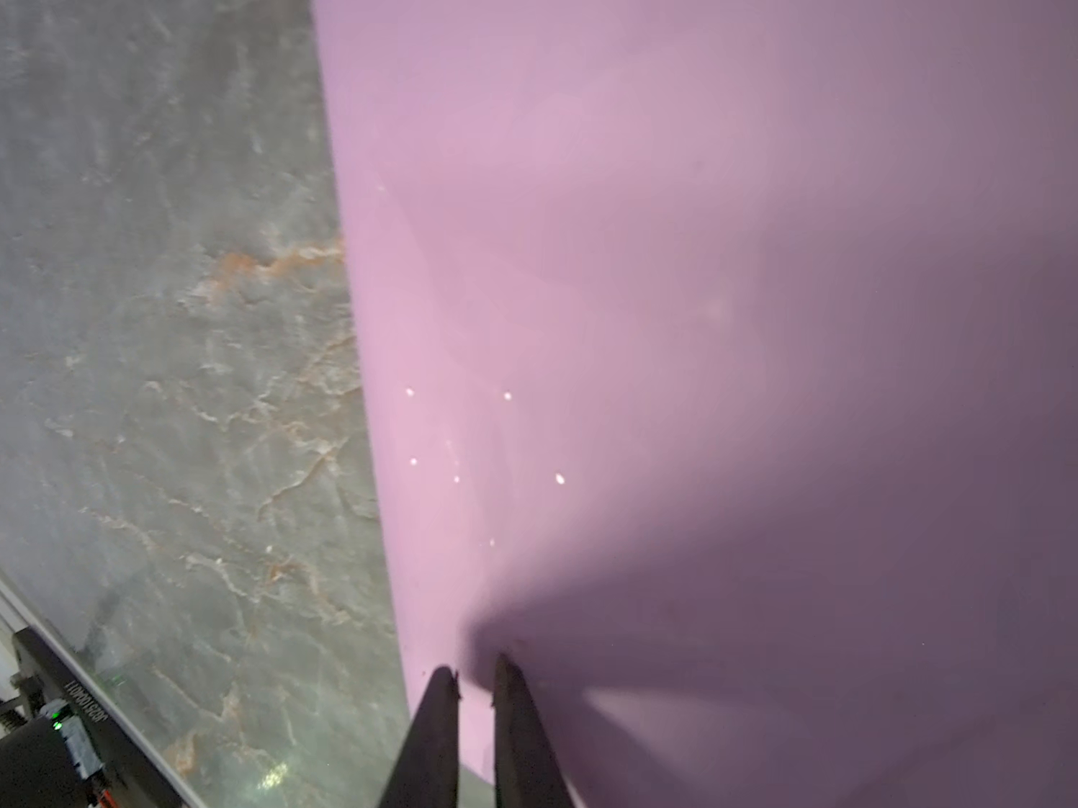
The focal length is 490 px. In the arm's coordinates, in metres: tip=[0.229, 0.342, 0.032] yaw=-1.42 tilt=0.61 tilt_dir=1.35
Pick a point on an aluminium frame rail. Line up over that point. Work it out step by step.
Aluminium frame rail: at (14, 603)
Spot straight below the gripper: (504, 647)
Error right in the image ≈ -0.411 m
Error up in the image ≈ -0.143 m (measured parallel to the ground, though from here the point appears above the landing spot)
Image right, in the arm's axes = (cos(yaw), sin(yaw)) = (cos(-1.42), sin(-1.42)) = (0.150, -0.989)
Image up, in the arm's axes = (-sin(yaw), cos(yaw)) = (0.989, 0.150)
Move = error right × image right + error up × image up = -0.411 × (0.150, -0.989) + (-0.143) × (0.989, 0.150) = (-0.203, 0.385) m
Goal = tip + move = (0.229, 0.342) + (-0.203, 0.385) = (0.026, 0.727) m
Length of the move = √((-0.203)² + 0.385²) = 0.435 m
Lined up to begin with (within 0.02 m)? 0.435 ≥ 0.02, so no
